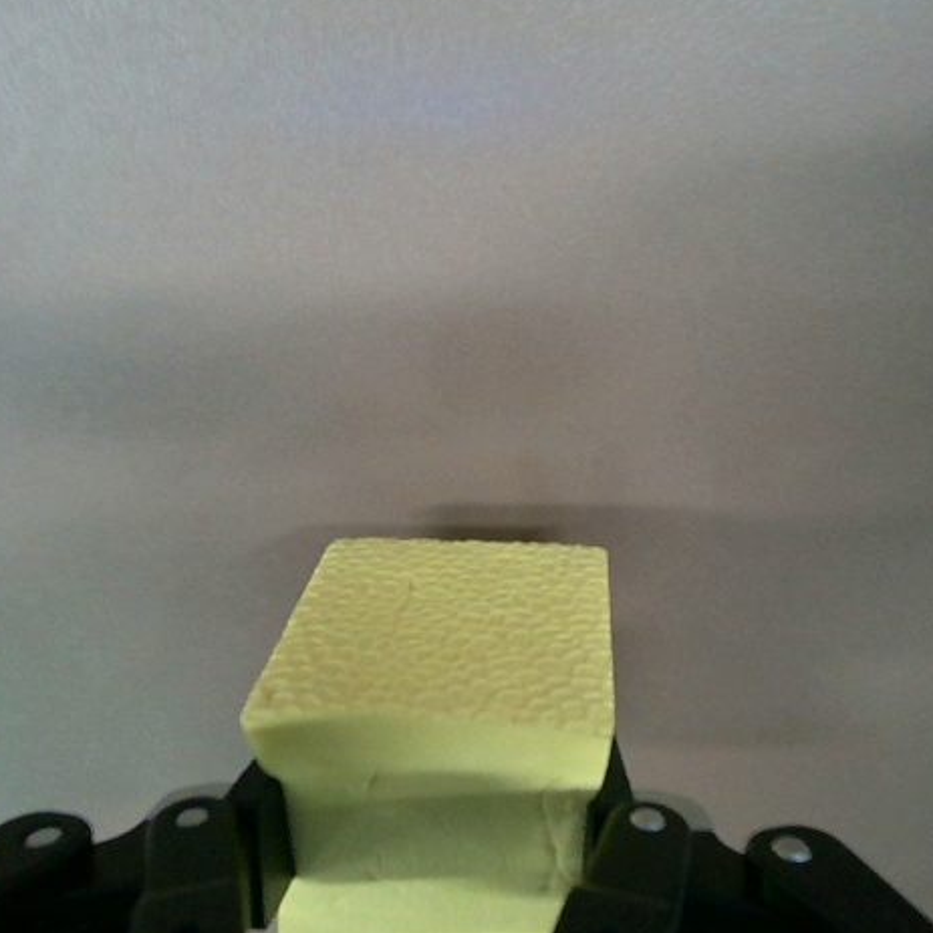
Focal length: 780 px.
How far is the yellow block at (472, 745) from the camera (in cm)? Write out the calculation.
True size ~ 5.5 cm
Opposite edges: (250, 745), (609, 745)
Size in the image = 609 - 250 = 359 px
Distance from the camera = focal length * true size / size in the image = 780 * 5.5 / 359 = 11.9 cm
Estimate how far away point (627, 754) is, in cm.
22.5
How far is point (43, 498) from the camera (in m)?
0.197
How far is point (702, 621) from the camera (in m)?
0.202
